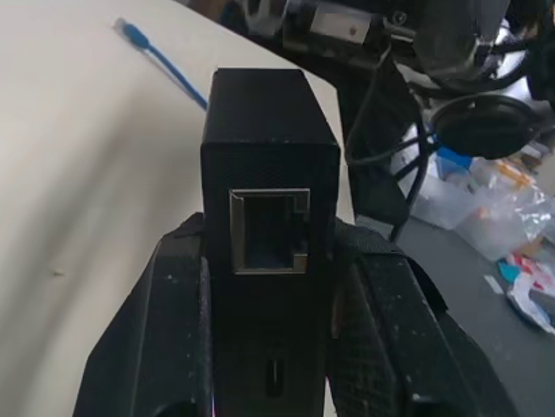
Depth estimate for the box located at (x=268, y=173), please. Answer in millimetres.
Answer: 76 mm.
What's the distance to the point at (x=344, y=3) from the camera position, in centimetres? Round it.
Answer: 19 cm.
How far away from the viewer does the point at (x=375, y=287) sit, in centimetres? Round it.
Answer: 7 cm.
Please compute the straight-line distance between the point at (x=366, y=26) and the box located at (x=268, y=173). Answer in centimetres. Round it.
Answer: 15 cm.
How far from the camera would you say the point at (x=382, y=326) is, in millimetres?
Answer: 67 mm.
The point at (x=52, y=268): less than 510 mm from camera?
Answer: Yes.
